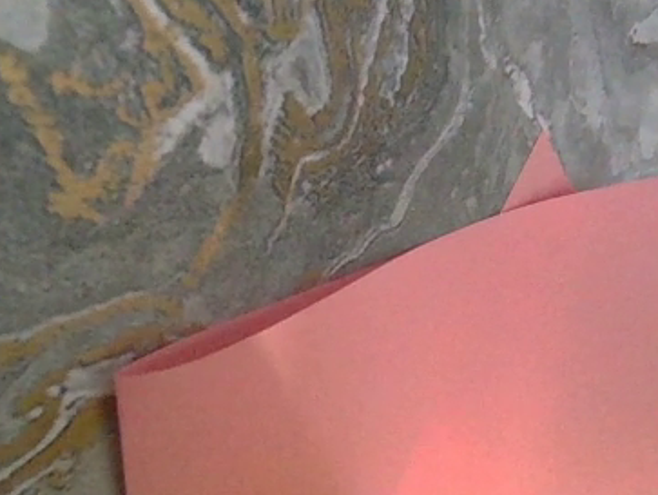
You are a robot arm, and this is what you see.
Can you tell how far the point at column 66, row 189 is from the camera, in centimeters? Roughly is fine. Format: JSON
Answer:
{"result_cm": 5}
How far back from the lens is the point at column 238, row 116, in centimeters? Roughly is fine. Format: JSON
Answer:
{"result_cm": 6}
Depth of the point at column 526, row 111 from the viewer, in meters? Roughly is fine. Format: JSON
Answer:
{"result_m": 0.10}
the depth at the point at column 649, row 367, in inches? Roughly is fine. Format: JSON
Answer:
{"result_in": 5}
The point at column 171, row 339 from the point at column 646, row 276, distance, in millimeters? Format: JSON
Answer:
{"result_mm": 94}
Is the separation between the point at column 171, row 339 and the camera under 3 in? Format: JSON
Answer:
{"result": true}
